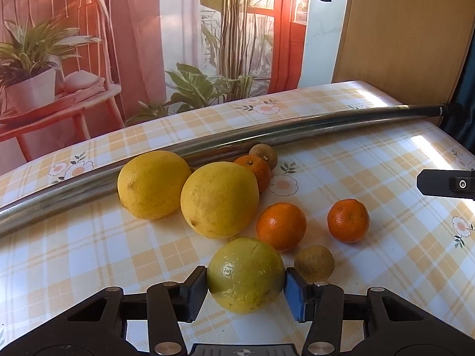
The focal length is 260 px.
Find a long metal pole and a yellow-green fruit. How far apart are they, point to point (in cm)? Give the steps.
Long metal pole: pixel (97, 183), depth ~ 21.4 cm
Yellow-green fruit: pixel (151, 181), depth ~ 18.3 cm
Difference across the image ~ 6.8 cm
Depth difference = 21.4 - 18.3 = 3.1 cm
Total distance = sqrt(difference across the image**2 + depth difference**2) = sqrt(6.8**2 + 3.1**2) = 7.5 cm
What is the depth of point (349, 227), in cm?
19.0
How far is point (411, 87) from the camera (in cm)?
48.1
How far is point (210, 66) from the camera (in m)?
0.578
